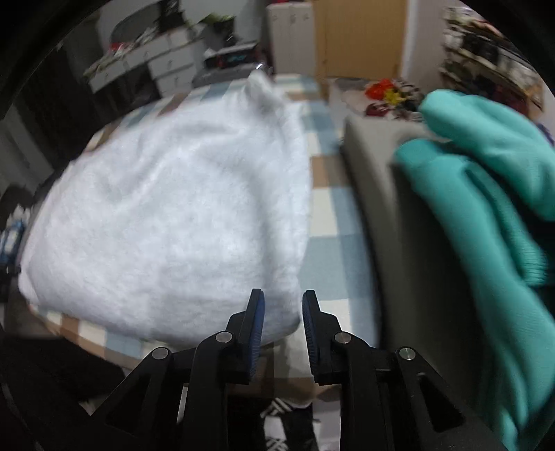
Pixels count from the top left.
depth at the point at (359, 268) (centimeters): 17.2
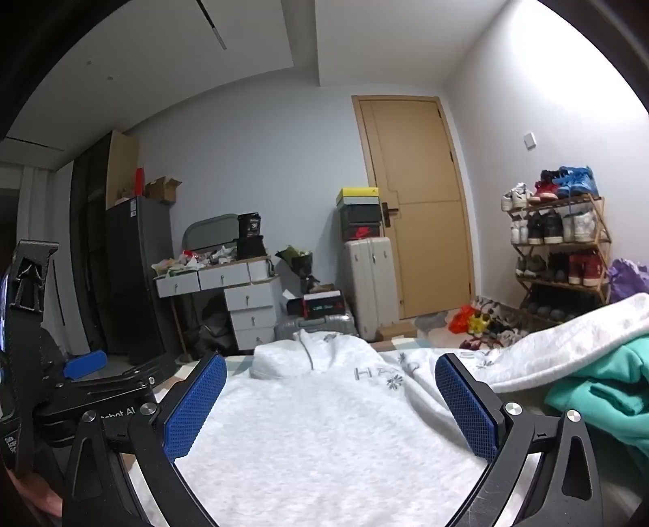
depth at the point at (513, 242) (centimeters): 116.7
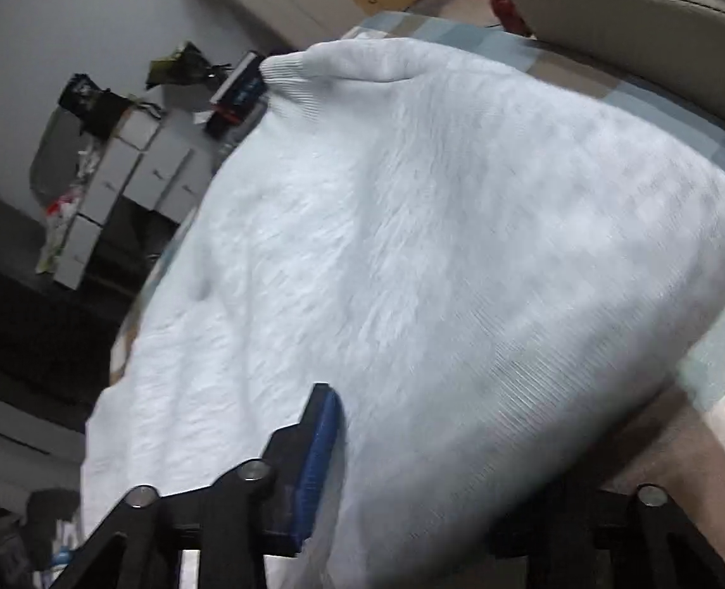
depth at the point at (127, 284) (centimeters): 176.5
